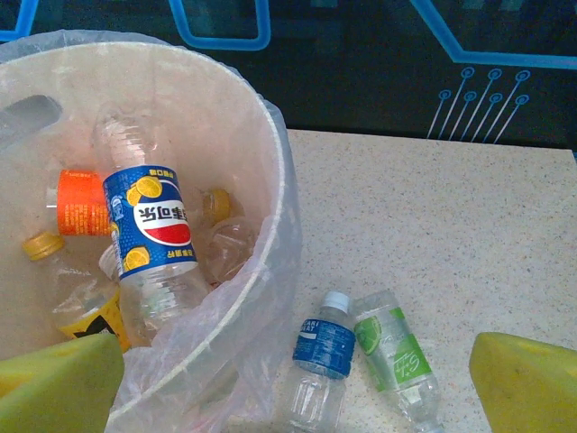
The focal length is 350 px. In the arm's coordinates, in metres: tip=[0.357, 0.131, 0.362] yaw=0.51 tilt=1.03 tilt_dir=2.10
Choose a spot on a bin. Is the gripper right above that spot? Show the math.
Bin: at (216, 117)
Going straight down, the gripper lands at: (302, 421)
Gap right in the image ≈ -0.062 m
Gap up in the image ≈ 0.196 m
Image right, in the arm's axes = (cos(yaw), sin(yaw)) = (cos(0.51), sin(0.51)) = (0.873, 0.488)
Image up, in the arm's axes = (-sin(yaw), cos(yaw)) = (-0.488, 0.873)
Move = gap right × image right + gap up × image up = -0.062 × (0.873, 0.488) + 0.196 × (-0.488, 0.873) = (-0.150, 0.141) m
Goal = tip + move = (0.357, 0.131) + (-0.150, 0.141) = (0.207, 0.272) m
Length of the move = √((-0.150)² + 0.141²) = 0.206 m
Lined up (within 0.02 m)? 0.206 ≥ 0.02, so no
